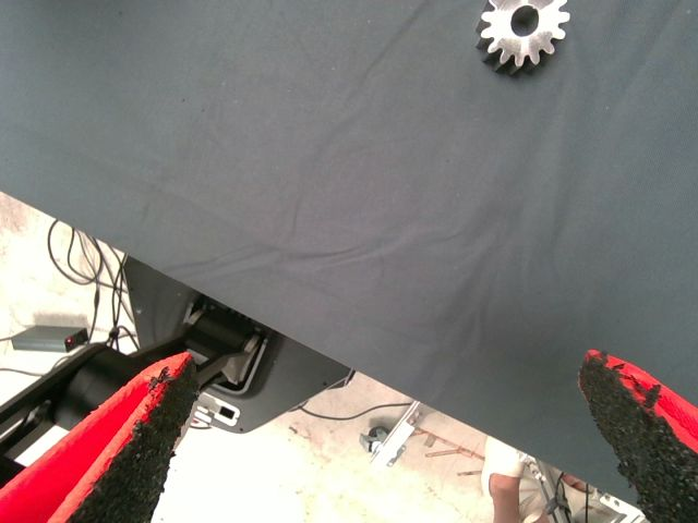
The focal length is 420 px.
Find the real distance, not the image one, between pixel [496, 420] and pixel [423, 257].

Approximately 15.2 cm.

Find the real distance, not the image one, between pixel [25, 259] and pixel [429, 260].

Approximately 147.2 cm.

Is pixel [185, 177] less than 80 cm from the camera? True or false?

True.

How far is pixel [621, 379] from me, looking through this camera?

Approximately 8.5 cm.

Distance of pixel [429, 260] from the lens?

Approximately 32.6 cm.

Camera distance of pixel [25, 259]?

Approximately 130.6 cm.

